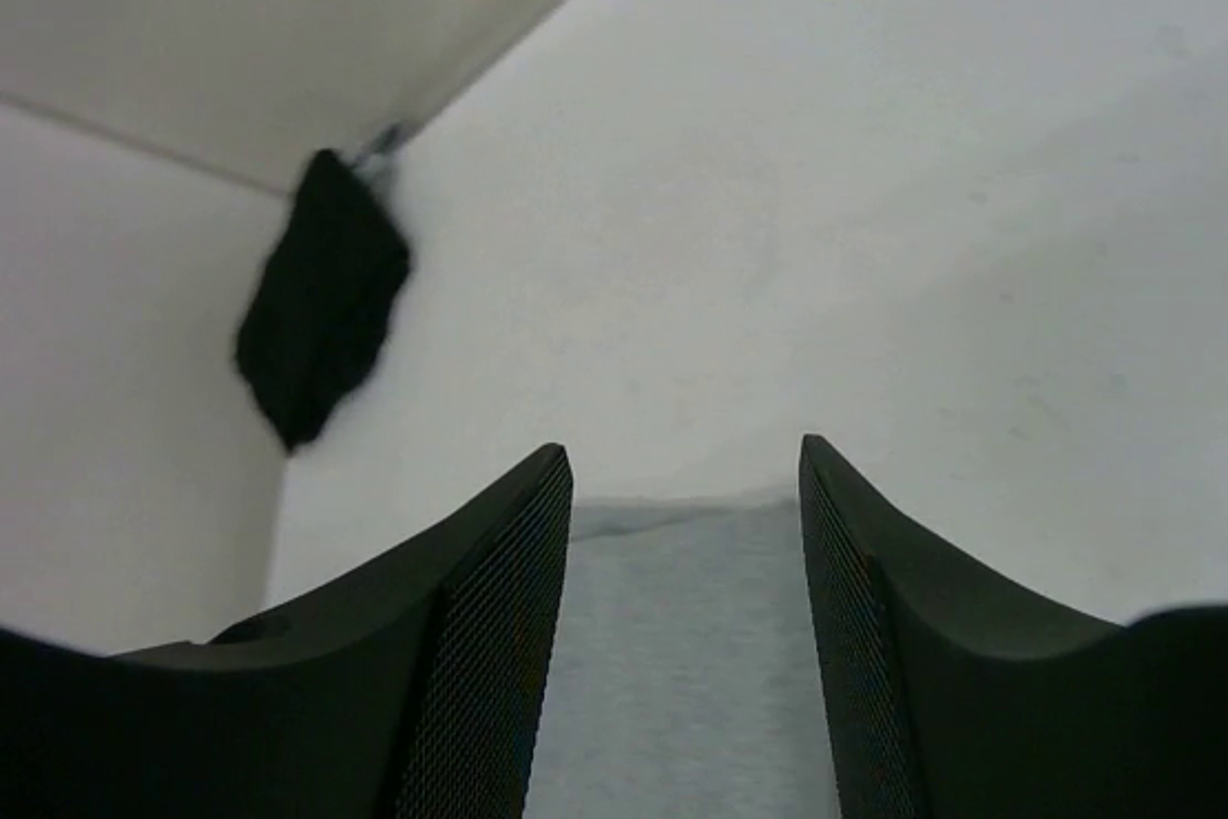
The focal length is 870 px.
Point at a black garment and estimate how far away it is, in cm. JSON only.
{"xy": [313, 333], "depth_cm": 68.9}
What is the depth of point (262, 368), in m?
0.752
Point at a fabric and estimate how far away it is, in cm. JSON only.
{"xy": [680, 747], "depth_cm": 34.9}
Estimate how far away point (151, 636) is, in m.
0.730
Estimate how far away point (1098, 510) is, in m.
0.253
